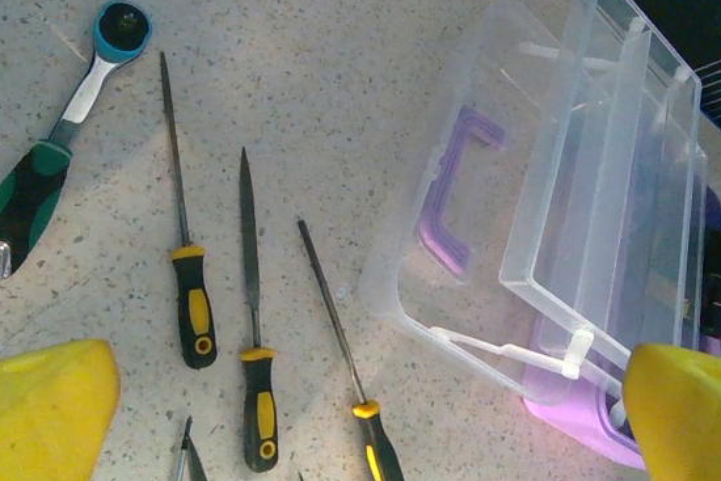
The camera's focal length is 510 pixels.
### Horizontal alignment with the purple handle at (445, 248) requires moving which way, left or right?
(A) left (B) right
B

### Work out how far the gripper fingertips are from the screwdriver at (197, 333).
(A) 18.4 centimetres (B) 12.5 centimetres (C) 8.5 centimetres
A

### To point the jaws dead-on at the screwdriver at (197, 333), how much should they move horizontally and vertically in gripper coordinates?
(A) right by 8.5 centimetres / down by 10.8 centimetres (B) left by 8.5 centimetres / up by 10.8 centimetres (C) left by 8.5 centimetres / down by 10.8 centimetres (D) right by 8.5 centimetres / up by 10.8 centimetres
C

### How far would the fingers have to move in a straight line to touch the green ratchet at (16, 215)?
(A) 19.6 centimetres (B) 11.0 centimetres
A

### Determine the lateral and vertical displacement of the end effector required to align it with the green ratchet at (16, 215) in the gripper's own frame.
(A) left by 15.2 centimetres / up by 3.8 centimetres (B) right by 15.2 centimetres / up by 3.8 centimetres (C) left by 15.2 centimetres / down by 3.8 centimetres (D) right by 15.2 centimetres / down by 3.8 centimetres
C

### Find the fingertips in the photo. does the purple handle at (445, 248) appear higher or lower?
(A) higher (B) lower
A

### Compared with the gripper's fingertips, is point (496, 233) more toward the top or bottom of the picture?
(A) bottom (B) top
B

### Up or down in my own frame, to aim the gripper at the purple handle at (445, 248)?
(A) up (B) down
B

